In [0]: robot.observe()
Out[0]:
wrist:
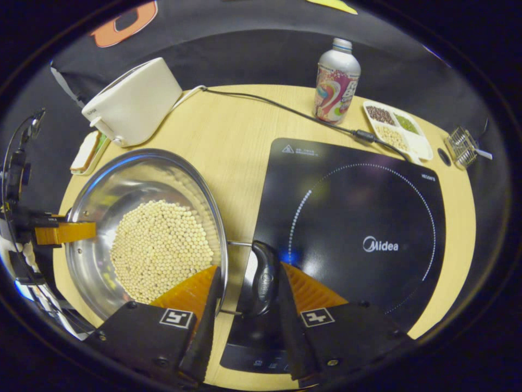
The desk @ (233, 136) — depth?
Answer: Depth: 29.8 centimeters.
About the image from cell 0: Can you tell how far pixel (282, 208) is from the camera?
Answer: Around 18.6 centimeters.
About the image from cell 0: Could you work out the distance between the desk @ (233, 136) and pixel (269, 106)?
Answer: About 12.0 centimeters, straight-line.
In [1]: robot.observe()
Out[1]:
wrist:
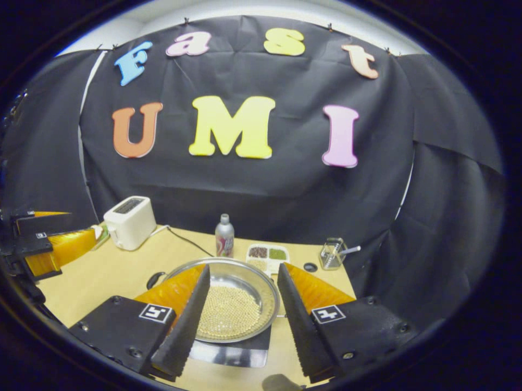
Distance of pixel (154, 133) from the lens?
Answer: Pixel (154, 133) sits about 65.0 centimeters away.
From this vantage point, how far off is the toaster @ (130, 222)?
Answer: It's 49.5 centimeters away.
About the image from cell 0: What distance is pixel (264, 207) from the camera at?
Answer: Its depth is about 18.8 centimeters.
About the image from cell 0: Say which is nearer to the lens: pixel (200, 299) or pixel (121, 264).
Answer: Pixel (200, 299), I think.
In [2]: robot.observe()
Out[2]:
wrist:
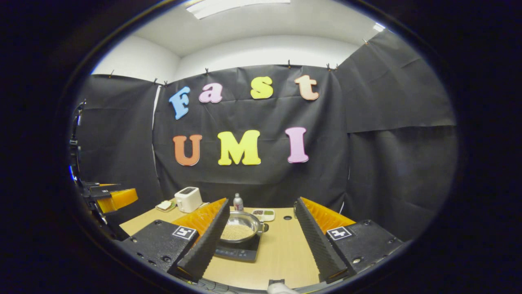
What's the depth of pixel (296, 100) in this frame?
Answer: Estimated at 101.9 centimeters.
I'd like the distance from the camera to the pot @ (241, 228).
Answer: The depth is 58.0 centimeters.
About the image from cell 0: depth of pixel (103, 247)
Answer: The camera is 18.0 centimeters from pixel (103, 247).
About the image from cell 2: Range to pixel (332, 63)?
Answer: About 100.1 centimeters from the camera.
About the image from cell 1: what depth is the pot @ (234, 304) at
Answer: Close to 35.3 centimeters.
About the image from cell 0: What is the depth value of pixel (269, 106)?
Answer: The depth is 33.0 centimeters.
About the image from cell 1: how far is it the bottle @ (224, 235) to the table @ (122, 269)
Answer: approx 40.2 centimeters
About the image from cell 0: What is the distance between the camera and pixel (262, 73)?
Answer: Its depth is about 38.3 centimeters.
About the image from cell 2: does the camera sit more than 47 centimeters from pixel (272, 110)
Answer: yes
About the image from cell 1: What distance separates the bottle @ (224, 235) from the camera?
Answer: 54.5 centimeters or so.
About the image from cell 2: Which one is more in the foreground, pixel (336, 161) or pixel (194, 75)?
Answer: Pixel (336, 161) is closer.
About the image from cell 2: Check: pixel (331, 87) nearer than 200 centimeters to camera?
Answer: yes
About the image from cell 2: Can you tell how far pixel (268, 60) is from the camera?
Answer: Approximately 111.6 centimeters.
